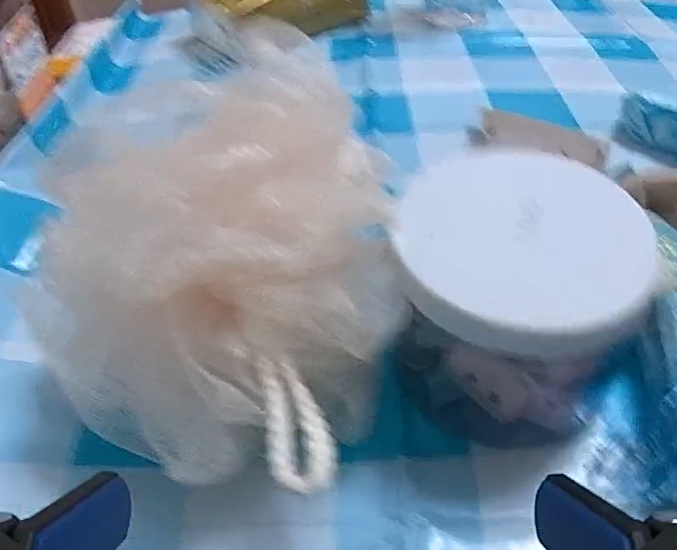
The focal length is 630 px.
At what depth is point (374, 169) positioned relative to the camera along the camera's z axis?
0.228 m

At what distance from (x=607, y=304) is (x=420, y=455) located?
0.294 ft

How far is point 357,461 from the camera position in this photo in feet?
0.734

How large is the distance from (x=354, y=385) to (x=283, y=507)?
5.3 centimetres

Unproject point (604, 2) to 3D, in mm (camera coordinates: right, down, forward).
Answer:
(267, -282, 548)

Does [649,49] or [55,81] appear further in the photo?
[649,49]

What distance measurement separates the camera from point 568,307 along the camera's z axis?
0.181 m

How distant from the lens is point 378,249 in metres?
0.207

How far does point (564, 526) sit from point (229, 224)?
0.399 feet

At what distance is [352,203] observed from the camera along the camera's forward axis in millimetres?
207

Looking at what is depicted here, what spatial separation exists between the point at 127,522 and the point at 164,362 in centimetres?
6.1

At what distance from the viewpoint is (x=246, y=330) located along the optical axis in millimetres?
184

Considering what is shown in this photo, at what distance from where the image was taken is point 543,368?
0.188m

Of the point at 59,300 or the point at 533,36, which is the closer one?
the point at 59,300

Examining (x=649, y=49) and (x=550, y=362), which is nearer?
(x=550, y=362)

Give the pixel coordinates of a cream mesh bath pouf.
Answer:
[207,270]

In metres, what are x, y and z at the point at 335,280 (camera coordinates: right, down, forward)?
(-0.001, 0.002, 0.196)

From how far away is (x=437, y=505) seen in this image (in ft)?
0.681
